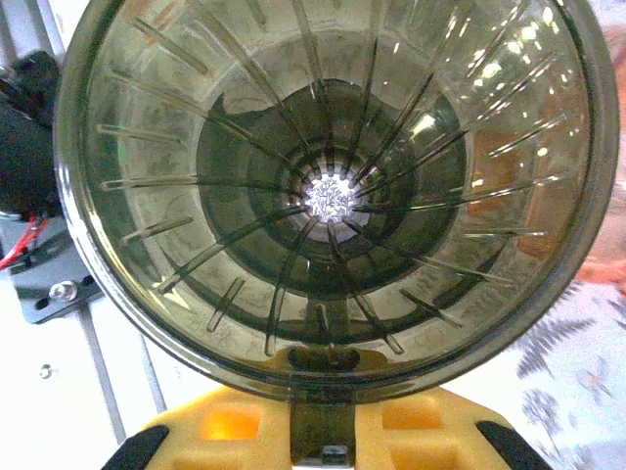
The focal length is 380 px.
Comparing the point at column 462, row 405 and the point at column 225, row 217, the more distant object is the point at column 225, row 217.
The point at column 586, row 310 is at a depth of 200 mm.
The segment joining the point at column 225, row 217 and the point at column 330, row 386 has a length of 82 mm.
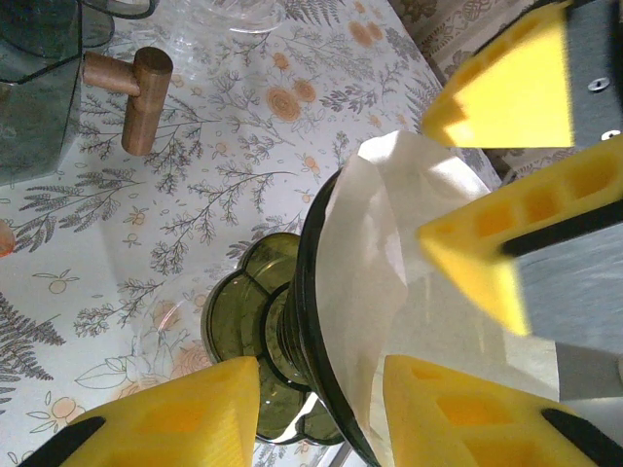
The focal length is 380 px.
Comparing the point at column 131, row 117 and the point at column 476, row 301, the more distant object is the point at column 131, row 117.
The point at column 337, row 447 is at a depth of 294 mm.
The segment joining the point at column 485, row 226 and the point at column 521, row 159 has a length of 653 mm.
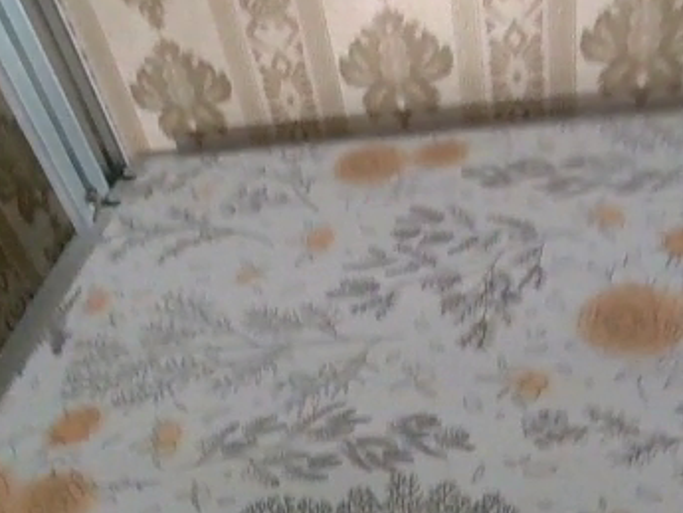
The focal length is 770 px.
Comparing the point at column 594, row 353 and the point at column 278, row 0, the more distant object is the point at column 278, row 0.
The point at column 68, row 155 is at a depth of 509 mm.
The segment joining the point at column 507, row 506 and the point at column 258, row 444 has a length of 99 mm.
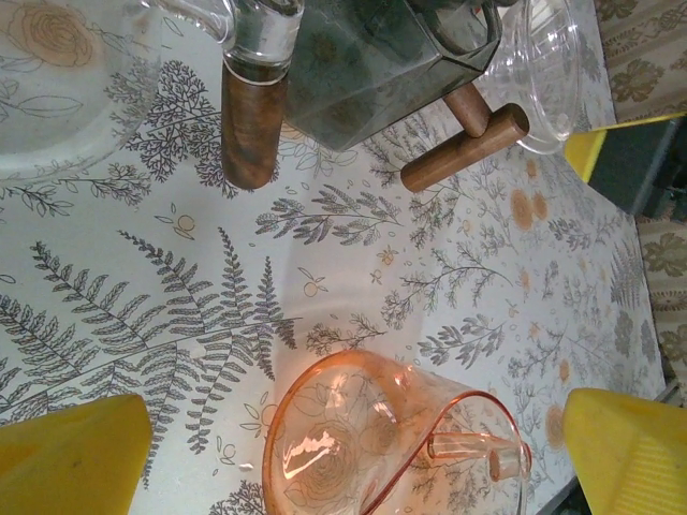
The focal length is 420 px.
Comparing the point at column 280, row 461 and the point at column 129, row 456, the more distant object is the point at column 280, row 461.
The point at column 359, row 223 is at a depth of 258 mm.
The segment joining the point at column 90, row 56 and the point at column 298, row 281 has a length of 137 mm.
